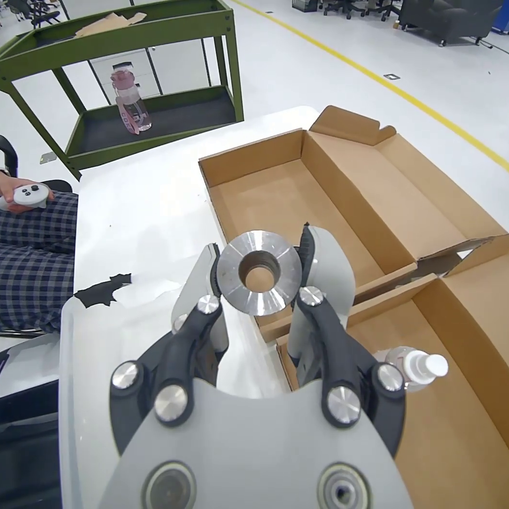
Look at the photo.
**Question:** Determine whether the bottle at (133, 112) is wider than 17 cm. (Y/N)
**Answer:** N

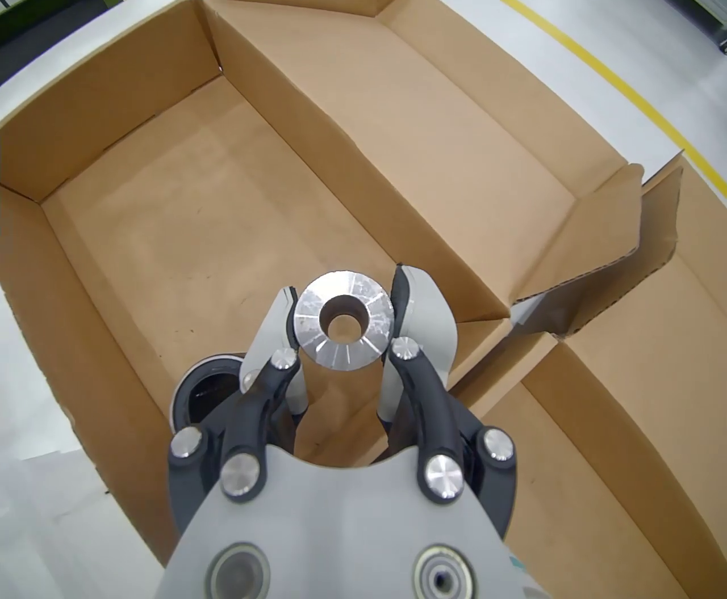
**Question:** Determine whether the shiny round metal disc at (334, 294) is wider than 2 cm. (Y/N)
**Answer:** Y

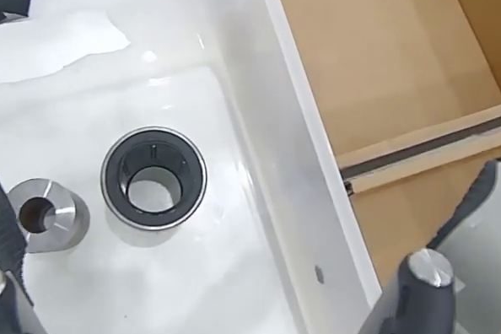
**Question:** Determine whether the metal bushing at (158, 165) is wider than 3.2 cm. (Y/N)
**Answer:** Y

